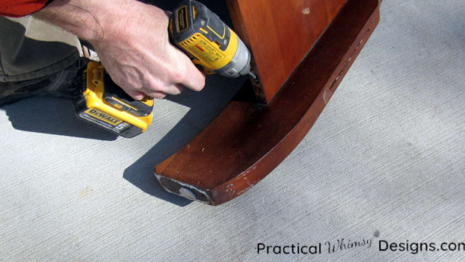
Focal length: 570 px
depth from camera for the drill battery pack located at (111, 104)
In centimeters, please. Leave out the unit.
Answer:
70.6
